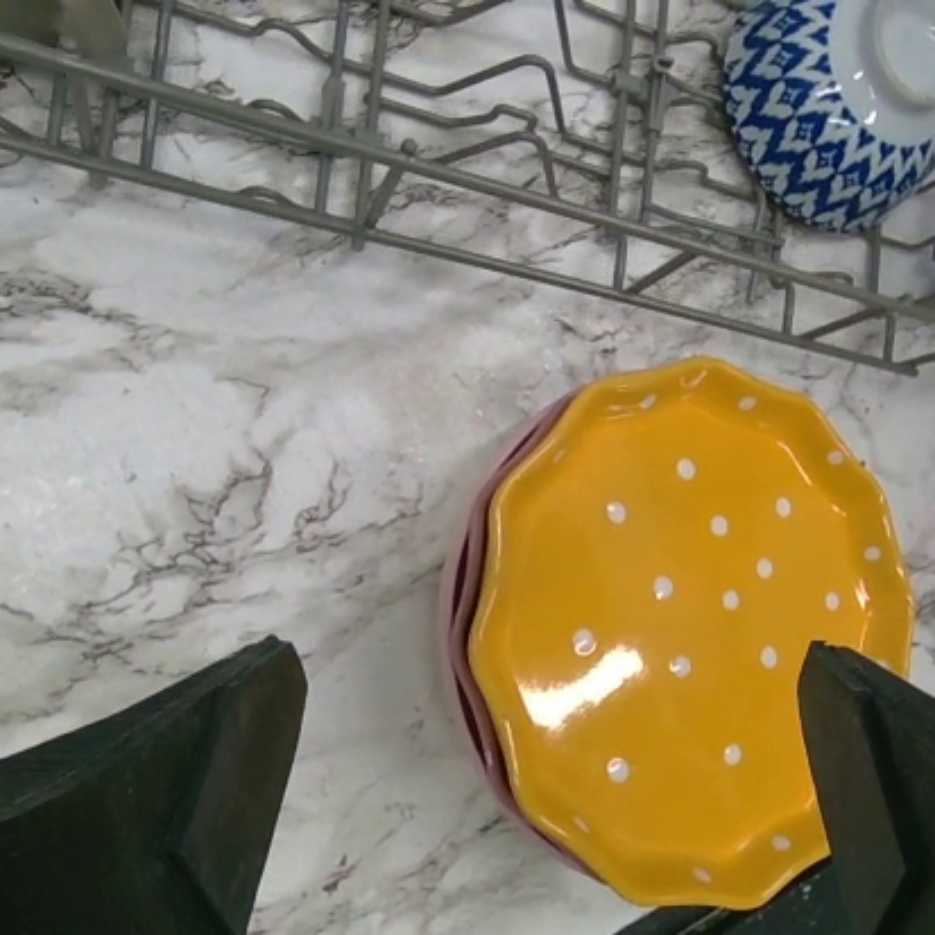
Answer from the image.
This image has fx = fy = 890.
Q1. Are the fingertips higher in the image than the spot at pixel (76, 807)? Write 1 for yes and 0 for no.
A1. 1

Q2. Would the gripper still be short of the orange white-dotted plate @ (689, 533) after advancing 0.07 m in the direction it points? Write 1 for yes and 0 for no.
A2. 1

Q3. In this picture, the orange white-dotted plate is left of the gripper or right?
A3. right

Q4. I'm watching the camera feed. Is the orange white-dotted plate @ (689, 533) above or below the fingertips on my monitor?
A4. above

